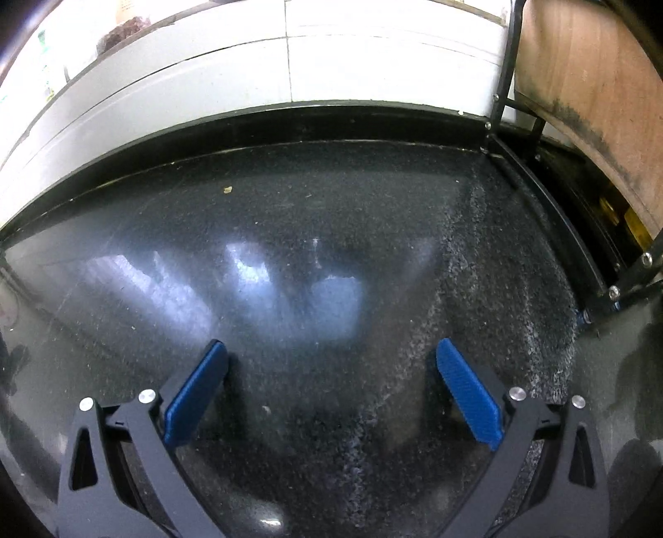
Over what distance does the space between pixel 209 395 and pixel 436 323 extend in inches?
4.37

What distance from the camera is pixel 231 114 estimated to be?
0.656 feet

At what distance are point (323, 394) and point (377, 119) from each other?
0.750 ft

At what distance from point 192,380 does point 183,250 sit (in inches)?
4.21

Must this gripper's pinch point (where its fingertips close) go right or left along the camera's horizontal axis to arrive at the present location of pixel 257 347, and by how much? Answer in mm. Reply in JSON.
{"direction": "left", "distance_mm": 38}

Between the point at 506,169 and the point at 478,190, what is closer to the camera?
the point at 478,190

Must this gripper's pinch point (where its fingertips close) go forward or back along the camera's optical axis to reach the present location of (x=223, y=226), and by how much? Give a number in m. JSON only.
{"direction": "forward", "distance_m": 0.034}

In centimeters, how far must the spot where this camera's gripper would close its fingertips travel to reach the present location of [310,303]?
2.4

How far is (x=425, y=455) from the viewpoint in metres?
0.085

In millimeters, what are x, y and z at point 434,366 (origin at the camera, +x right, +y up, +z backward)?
(48, -45, -109)

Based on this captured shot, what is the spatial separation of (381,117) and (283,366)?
22.2 cm

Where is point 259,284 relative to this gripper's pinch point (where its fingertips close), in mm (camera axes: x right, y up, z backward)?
(-41, 30, -7)

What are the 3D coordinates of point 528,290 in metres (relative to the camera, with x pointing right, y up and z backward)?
(0.128, -0.012, -0.131)

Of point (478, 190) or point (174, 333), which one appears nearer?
point (174, 333)

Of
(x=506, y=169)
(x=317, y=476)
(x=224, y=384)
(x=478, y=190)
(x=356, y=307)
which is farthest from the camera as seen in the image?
(x=506, y=169)

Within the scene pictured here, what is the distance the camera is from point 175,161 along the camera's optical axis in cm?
22.6

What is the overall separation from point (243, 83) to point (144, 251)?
0.577ft

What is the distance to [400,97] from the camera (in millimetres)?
199

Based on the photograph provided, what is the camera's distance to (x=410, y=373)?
108 mm

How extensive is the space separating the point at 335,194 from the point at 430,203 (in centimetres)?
7.1

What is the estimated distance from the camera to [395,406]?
100 mm

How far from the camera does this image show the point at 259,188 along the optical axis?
0.186 meters

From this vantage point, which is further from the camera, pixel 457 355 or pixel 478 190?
pixel 478 190

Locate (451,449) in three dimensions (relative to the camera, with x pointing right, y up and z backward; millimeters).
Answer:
(53, -79, -86)

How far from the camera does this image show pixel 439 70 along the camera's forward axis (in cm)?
17.0

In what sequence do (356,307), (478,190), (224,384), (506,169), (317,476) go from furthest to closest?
1. (506,169)
2. (478,190)
3. (356,307)
4. (224,384)
5. (317,476)

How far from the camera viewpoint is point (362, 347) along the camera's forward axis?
0.116 metres
